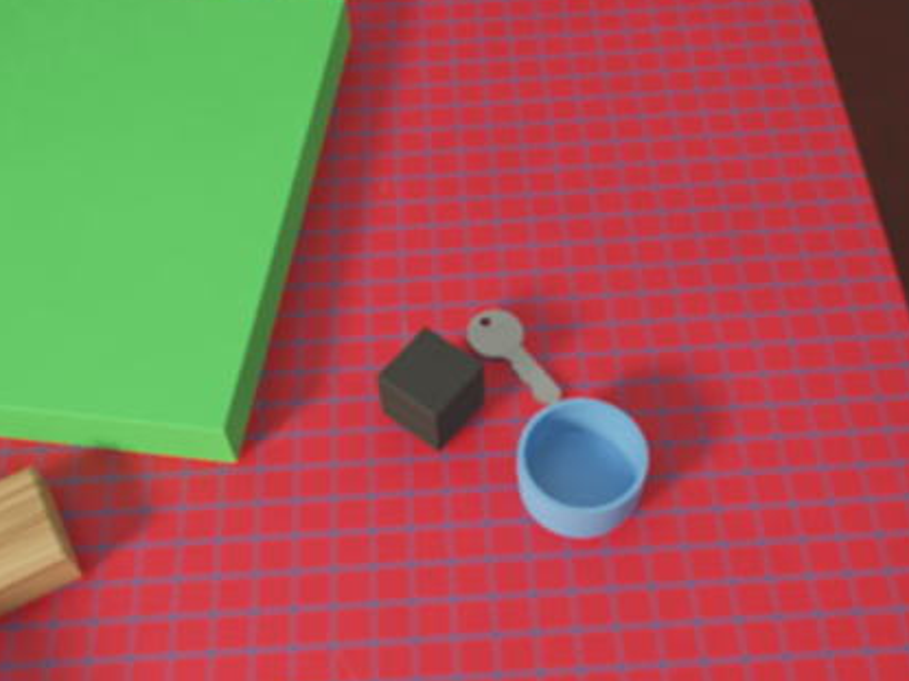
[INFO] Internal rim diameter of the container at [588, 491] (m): 0.035
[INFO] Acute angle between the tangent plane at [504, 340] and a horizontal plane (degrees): 1
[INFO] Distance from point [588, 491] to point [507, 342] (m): 0.060
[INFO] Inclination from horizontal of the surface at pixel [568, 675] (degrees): 0
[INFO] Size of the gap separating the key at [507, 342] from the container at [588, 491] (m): 0.008
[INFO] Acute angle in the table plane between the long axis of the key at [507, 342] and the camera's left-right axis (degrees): 46
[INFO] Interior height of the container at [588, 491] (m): 0.017
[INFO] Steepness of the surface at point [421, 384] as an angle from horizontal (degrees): 0
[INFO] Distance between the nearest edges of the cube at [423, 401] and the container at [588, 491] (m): 0.022
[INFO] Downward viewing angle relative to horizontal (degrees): 57
